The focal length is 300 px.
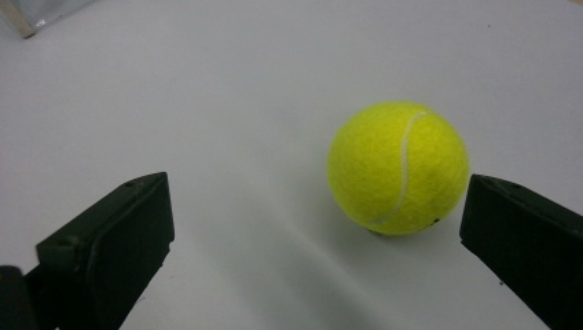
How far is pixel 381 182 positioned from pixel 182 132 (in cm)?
14.2

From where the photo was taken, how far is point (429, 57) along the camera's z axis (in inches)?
9.04

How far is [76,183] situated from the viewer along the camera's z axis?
19.1cm

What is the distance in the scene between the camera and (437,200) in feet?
0.40

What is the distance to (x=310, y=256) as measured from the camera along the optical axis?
0.17m

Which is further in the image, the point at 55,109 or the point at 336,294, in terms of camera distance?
the point at 55,109

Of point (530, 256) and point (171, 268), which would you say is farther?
point (171, 268)

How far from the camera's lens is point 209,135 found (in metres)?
0.20

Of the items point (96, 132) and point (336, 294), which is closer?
point (336, 294)

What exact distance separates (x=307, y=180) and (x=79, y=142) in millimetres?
159

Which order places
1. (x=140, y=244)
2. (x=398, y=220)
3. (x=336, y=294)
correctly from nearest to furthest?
(x=140, y=244) → (x=398, y=220) → (x=336, y=294)

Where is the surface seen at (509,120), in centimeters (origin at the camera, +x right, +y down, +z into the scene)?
(14.9, -3.0, 20.3)

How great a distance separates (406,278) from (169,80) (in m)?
0.21

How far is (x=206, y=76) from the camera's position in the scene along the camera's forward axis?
0.23 metres

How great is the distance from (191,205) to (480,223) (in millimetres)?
150

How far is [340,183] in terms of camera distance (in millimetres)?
138

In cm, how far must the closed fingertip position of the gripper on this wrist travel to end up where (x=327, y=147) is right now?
8.7

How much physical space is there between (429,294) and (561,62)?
0.21 meters

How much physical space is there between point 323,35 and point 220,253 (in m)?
0.18

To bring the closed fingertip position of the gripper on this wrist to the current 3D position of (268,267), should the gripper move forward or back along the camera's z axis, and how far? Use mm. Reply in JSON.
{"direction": "forward", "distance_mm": 52}

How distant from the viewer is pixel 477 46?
0.23 metres

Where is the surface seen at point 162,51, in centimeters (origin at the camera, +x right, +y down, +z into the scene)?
(-10.3, -9.1, 24.0)

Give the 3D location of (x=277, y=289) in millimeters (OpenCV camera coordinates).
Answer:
(-7, 67, 160)

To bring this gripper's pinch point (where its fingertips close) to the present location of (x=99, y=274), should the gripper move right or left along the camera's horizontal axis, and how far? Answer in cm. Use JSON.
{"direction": "left", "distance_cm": 4.5}

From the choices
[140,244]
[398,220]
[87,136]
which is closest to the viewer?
[140,244]

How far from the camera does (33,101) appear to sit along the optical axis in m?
0.22

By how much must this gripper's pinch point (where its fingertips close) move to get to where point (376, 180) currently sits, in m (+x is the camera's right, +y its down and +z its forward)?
(0.026, 0.000, 0.012)
